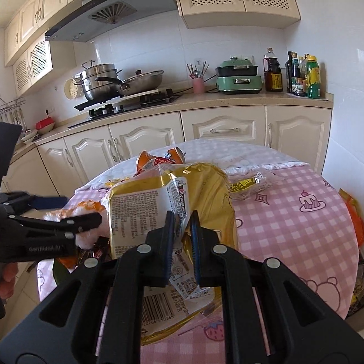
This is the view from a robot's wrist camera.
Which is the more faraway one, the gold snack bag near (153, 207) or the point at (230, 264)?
The gold snack bag near (153, 207) sits farther back.
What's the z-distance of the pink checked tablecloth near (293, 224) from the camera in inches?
Its depth is about 8 in.
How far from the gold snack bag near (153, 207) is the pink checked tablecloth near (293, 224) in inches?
Estimated: 8 in.
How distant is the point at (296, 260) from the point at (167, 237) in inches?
It's about 7 in.
